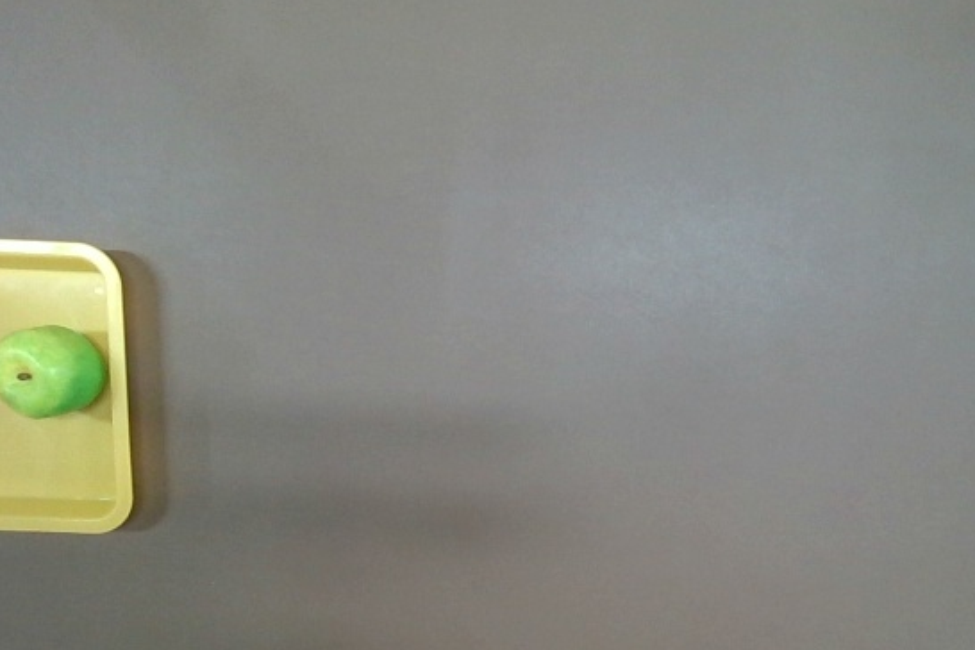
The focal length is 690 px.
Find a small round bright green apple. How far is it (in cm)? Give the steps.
Location: (47, 372)
Endpoints: (37, 327), (54, 414)
Size in pixels = sqrt((54 - 37)^2 + (414 - 327)^2) = 89 px
True size: about 7.7 cm
Depth = focal length * true size / size in pixels = 690 * 7.7 / 89 = 59.7 cm
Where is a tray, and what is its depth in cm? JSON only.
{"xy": [59, 474], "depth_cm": 66.3}
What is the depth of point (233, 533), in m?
0.671
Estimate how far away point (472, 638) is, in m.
0.687
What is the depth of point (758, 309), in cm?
63.5
